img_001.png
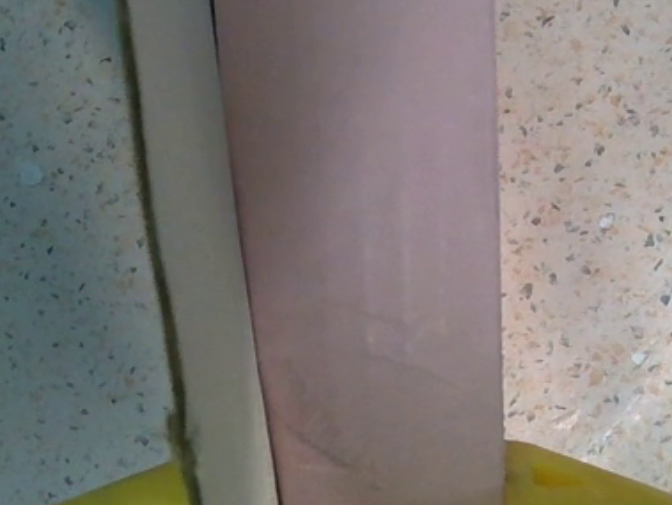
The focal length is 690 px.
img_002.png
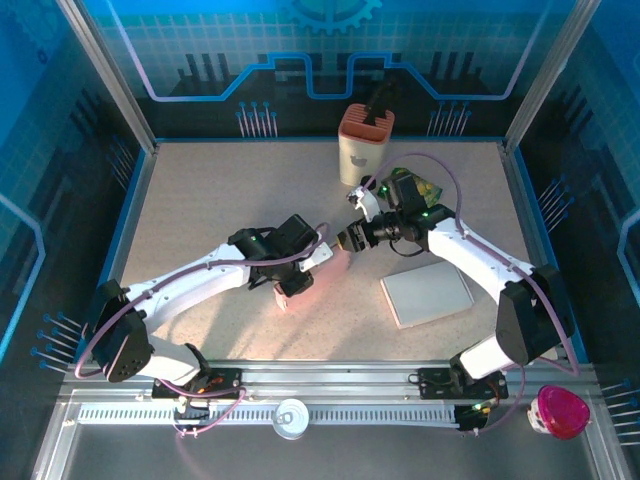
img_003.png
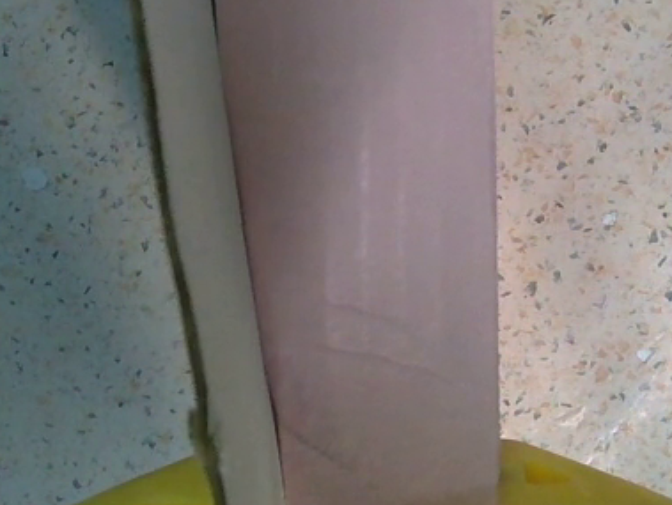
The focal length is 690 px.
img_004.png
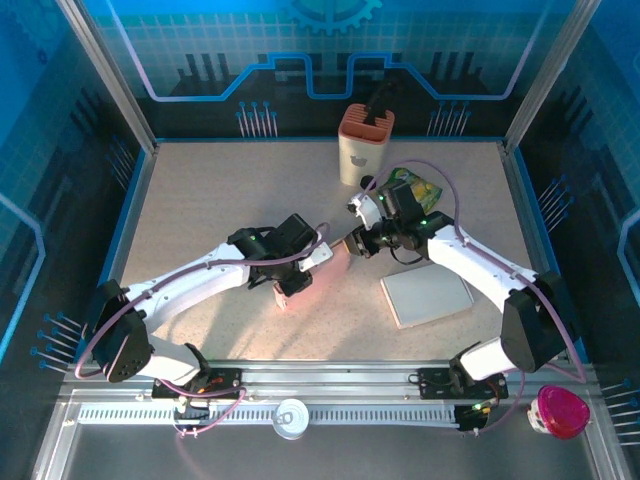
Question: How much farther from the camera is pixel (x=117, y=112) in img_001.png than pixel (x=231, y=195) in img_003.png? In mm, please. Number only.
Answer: 147

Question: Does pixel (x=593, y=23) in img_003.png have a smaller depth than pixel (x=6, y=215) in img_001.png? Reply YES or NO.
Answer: YES.

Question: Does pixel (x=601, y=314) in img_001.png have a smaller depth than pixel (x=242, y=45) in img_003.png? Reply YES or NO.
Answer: NO.

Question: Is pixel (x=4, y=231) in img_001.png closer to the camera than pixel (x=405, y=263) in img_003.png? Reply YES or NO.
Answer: NO.

